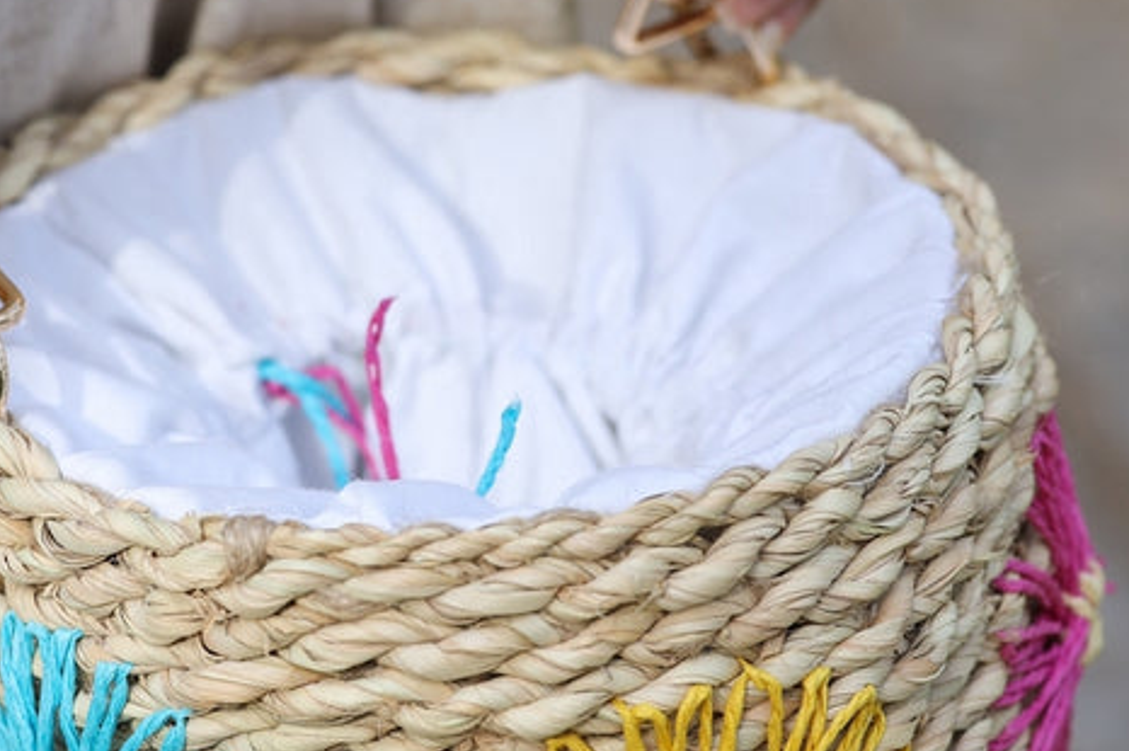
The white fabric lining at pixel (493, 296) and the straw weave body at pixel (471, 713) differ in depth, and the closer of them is the straw weave body.
